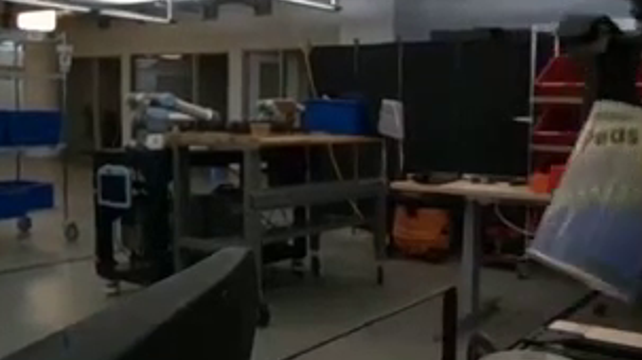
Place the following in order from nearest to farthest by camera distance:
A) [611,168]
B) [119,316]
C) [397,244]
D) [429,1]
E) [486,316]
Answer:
[119,316] → [611,168] → [486,316] → [397,244] → [429,1]

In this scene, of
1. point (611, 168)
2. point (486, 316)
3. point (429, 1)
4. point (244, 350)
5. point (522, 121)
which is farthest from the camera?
point (429, 1)

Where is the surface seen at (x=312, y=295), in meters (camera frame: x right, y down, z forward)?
(-0.030, 0.634, 3.867)

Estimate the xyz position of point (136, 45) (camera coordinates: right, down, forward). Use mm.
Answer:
(-1357, -1024, 5528)

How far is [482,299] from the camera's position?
3.456 meters

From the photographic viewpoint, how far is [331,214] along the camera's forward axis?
3.948 meters

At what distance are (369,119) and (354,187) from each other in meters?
0.454

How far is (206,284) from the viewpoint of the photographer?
9.4cm

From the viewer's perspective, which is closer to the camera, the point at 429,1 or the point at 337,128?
the point at 337,128

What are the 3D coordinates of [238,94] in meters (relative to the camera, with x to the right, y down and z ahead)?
(-0.594, -0.651, 5.382)

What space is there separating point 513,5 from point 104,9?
3.064m

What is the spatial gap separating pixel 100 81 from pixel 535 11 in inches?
130.66

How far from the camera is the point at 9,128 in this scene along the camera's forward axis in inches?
192.83

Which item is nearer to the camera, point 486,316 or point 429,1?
point 486,316

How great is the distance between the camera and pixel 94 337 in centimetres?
7.8

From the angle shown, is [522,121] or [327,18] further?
[327,18]

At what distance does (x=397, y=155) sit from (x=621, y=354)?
3.242 metres

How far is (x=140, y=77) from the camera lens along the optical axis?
5484 mm

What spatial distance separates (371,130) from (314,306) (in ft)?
3.407

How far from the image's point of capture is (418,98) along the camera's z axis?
4.159 metres

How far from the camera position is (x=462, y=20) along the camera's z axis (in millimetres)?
5128

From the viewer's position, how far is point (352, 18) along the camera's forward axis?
5314 mm

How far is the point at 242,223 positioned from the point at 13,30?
284.2 centimetres
